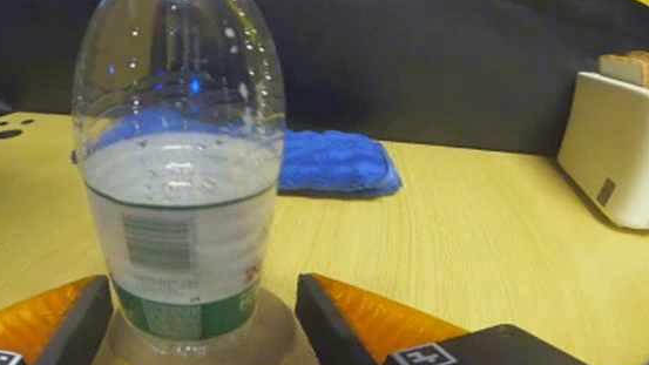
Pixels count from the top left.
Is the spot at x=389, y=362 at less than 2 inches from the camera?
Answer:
no
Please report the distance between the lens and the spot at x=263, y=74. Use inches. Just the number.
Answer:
4
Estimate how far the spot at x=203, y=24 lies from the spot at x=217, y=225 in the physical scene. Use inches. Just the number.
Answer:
3
